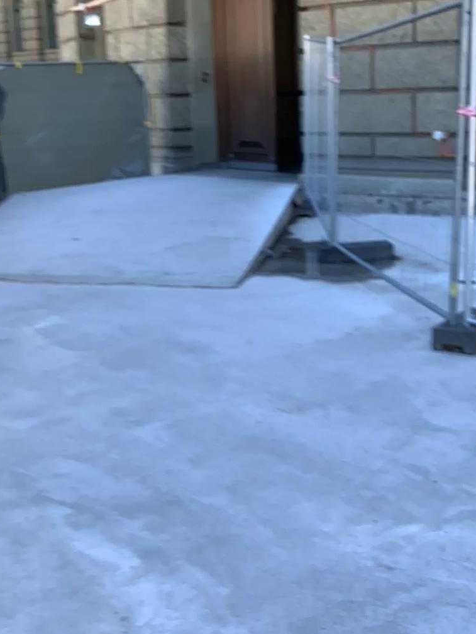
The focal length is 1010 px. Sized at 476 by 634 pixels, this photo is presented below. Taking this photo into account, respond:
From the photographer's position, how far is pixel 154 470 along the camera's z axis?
393cm

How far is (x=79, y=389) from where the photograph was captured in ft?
16.3

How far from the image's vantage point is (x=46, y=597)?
2.94m

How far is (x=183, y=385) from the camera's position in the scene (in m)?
5.02

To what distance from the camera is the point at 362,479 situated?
12.5 feet

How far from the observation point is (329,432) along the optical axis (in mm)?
4342
